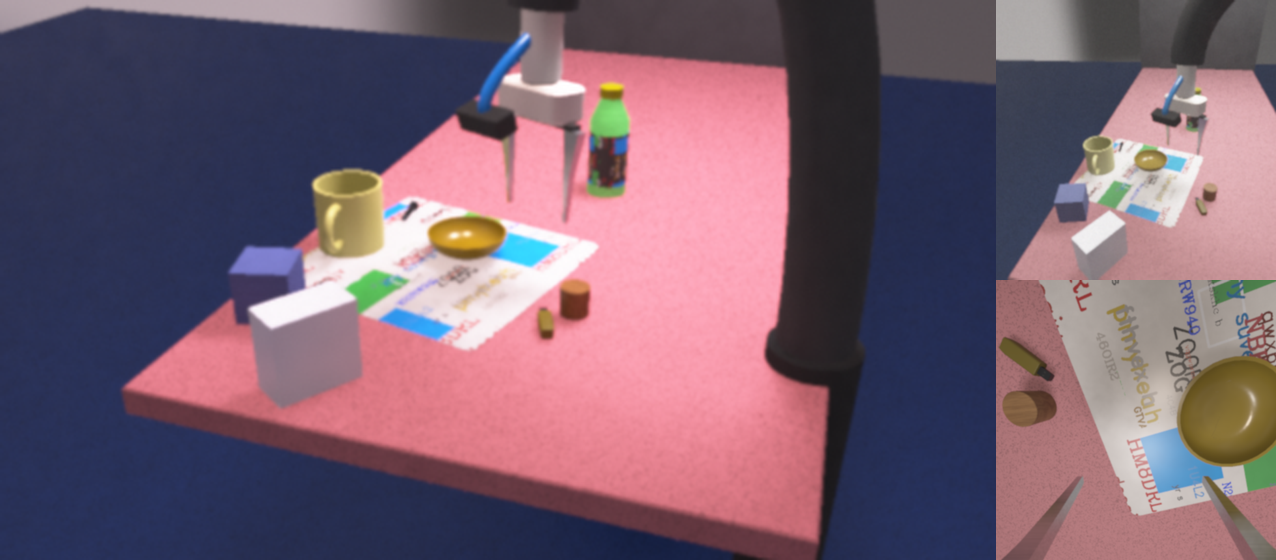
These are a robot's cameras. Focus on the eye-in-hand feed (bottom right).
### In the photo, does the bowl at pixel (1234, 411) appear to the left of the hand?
No.

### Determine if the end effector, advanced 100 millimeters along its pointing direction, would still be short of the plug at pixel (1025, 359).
No.

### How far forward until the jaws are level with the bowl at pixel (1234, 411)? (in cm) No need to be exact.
Looks like 6 centimeters.

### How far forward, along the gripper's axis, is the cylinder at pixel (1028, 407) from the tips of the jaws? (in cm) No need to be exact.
Something like 4 centimeters.

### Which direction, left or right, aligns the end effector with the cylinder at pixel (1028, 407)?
My answer: left.

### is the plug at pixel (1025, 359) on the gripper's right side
No.

